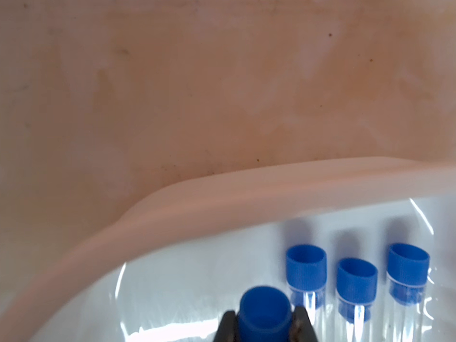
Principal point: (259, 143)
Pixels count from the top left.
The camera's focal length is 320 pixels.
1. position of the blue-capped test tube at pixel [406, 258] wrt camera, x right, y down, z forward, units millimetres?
(62, 45, 131)
